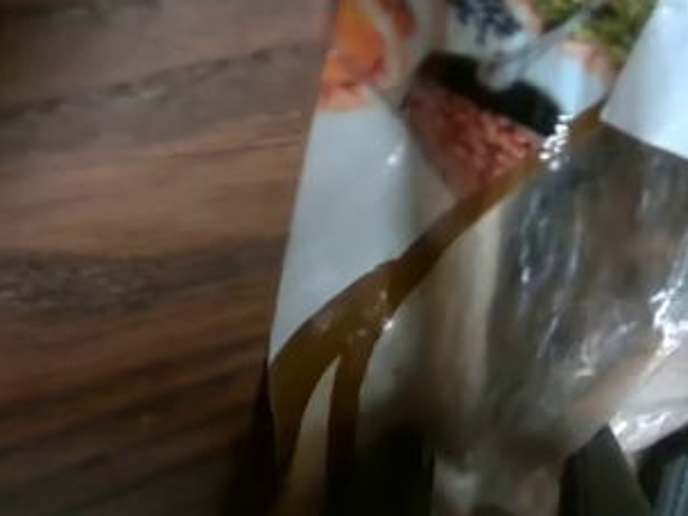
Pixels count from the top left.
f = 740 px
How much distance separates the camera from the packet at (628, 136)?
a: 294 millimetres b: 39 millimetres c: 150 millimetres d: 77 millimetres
d
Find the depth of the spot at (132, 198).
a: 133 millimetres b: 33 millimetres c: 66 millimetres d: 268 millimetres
c
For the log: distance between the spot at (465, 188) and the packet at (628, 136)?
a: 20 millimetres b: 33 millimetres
a
